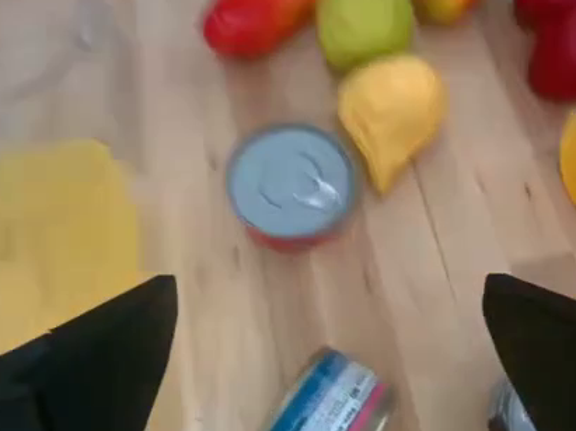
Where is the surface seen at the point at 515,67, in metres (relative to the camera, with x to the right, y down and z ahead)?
(0.189, -0.123, 0.372)

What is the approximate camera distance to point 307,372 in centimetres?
21.8

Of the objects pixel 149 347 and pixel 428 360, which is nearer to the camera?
pixel 149 347

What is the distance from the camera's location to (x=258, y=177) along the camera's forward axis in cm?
30.7

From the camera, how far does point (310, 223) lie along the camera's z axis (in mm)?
294

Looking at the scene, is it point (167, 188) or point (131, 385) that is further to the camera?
point (167, 188)

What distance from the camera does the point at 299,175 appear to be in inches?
12.07

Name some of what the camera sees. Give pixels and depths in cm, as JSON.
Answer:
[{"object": "yellow pear-like fruit", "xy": [394, 109], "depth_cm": 29.9}]

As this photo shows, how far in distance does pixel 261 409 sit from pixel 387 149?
0.614 ft

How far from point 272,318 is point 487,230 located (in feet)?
0.532

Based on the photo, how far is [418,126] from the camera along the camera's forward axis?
304 millimetres

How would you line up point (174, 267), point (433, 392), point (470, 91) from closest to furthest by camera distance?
1. point (433, 392)
2. point (174, 267)
3. point (470, 91)

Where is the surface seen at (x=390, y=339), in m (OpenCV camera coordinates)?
(0.066, 0.080, 0.290)

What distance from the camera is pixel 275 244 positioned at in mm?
306

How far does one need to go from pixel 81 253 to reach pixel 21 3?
268 mm

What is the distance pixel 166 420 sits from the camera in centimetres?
27.7

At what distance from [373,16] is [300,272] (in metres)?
0.188

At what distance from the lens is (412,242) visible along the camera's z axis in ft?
1.035
